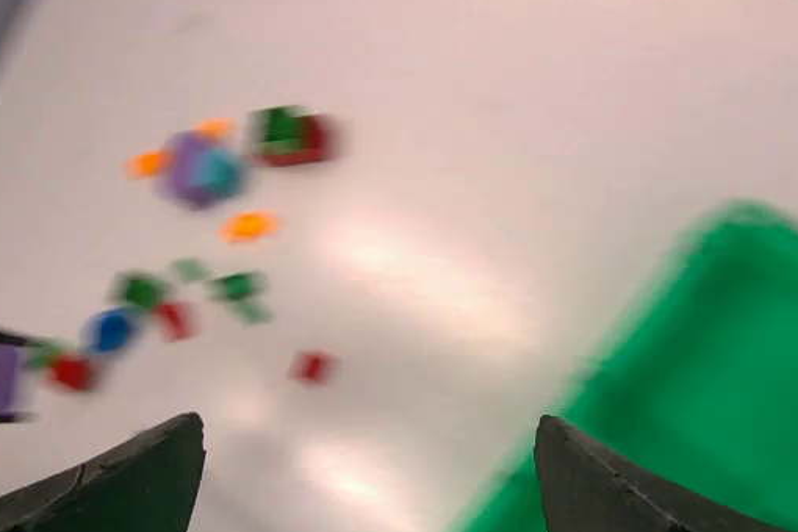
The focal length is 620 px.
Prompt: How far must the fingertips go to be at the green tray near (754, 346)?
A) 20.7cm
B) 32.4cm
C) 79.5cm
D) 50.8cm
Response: B

